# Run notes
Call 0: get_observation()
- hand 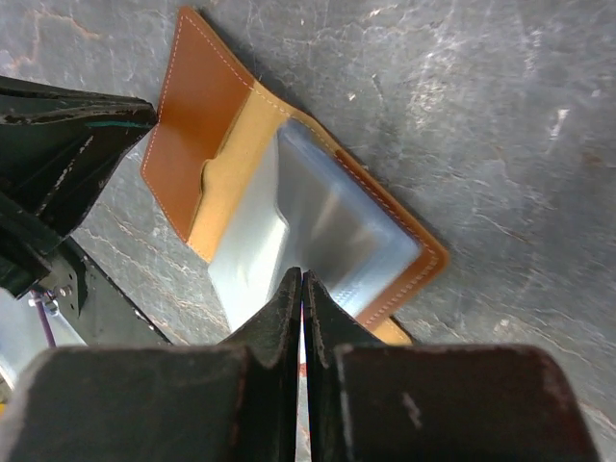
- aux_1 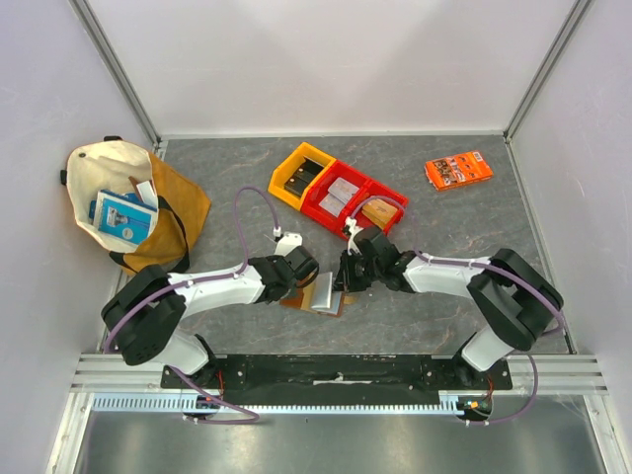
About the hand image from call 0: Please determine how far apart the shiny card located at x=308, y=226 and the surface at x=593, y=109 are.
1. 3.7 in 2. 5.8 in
1. 3.7 in
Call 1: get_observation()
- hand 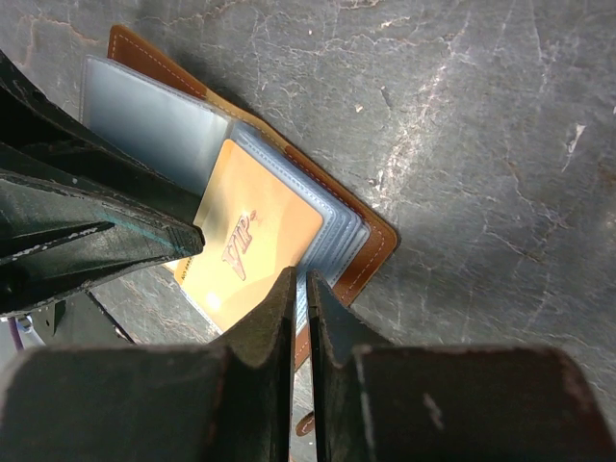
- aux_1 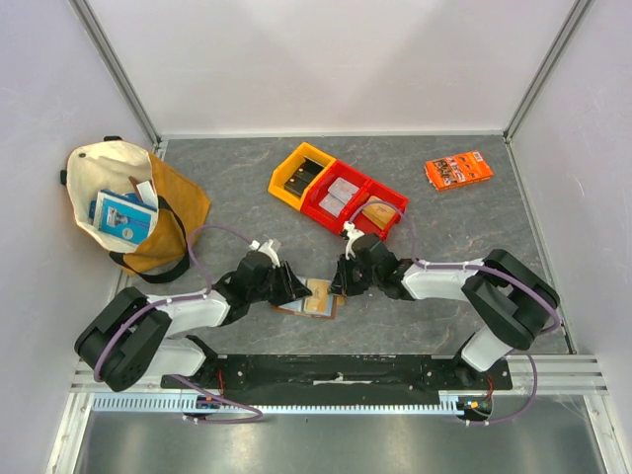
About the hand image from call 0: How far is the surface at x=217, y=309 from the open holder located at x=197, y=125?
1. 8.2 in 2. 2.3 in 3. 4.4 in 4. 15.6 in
3. 4.4 in
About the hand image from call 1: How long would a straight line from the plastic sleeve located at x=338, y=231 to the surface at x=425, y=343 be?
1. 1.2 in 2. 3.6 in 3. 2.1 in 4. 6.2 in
3. 2.1 in
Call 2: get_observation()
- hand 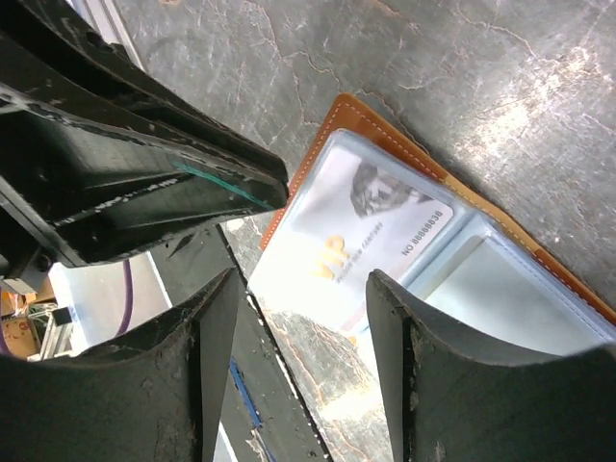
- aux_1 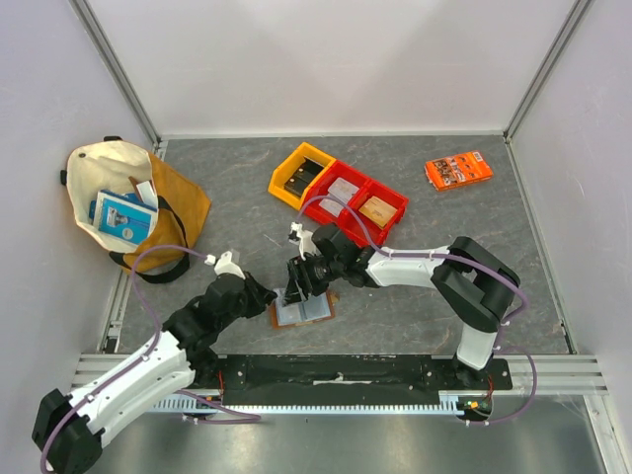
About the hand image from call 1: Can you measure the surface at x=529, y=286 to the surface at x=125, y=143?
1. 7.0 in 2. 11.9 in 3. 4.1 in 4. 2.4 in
1. 7.0 in
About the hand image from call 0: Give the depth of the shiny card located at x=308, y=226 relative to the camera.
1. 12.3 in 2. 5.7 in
2. 5.7 in
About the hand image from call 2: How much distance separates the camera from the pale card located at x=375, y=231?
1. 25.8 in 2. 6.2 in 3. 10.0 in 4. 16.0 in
2. 6.2 in
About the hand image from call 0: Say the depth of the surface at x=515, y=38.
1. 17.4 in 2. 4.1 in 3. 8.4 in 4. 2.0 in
2. 4.1 in
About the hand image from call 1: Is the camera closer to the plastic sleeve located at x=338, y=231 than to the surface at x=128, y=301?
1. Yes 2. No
1. Yes
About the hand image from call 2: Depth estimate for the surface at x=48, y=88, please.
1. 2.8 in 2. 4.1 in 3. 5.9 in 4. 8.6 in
2. 4.1 in
